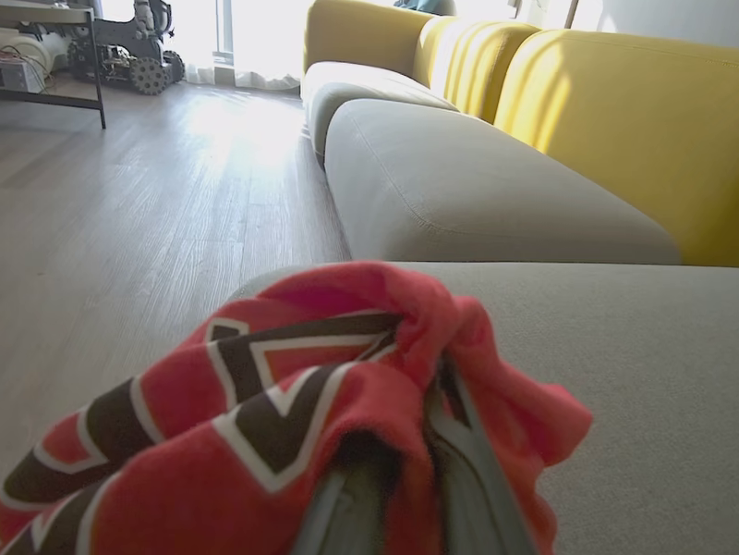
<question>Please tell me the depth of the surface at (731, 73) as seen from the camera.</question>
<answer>788mm</answer>
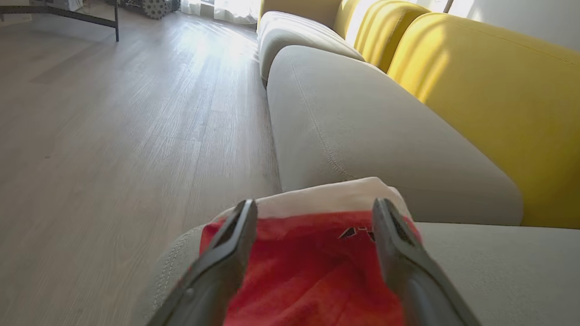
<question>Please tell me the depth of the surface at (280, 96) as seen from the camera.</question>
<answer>1110mm</answer>
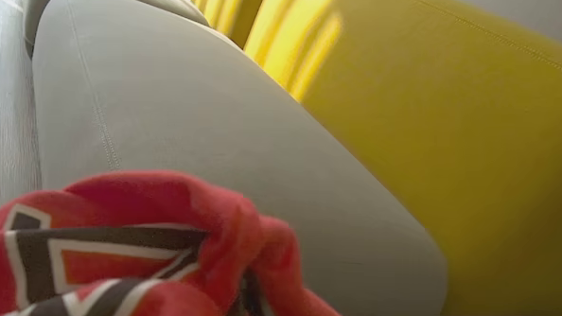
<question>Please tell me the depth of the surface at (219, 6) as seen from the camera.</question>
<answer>1720mm</answer>
